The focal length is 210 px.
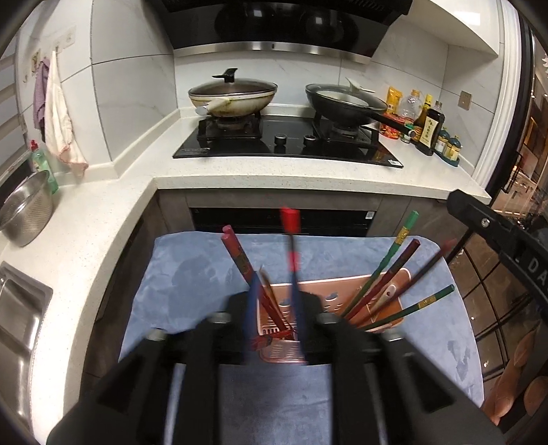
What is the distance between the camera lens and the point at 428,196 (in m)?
0.582

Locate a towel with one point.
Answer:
(59, 117)

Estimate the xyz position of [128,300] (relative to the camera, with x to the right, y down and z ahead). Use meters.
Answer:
(-0.336, 0.182, 0.387)

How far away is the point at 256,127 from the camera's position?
721 millimetres

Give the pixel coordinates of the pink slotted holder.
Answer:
(343, 301)

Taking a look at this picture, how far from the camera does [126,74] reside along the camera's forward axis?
42.7 cm

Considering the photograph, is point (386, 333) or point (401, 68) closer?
point (386, 333)

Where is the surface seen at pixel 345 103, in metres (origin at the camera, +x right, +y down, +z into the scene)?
(0.228, -0.382, 0.581)

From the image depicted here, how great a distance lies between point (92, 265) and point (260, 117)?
86.5 cm

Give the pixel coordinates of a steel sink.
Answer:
[16, 319]

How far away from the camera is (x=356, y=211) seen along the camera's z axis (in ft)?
2.102

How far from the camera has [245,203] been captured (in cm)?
60.1

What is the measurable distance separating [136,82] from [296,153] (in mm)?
611

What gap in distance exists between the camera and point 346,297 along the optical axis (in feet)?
0.803

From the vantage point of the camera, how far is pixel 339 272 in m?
0.393

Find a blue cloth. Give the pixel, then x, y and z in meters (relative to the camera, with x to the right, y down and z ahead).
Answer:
[190,274], at (-0.158, 0.098, 0.375)

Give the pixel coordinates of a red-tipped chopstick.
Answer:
(291,239)

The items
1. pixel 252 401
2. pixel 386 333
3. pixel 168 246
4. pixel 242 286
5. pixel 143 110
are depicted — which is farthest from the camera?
pixel 143 110

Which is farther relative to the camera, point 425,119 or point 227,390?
point 425,119

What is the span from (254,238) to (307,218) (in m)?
0.256

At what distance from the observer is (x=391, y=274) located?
0.173m

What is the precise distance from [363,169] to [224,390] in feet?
2.099
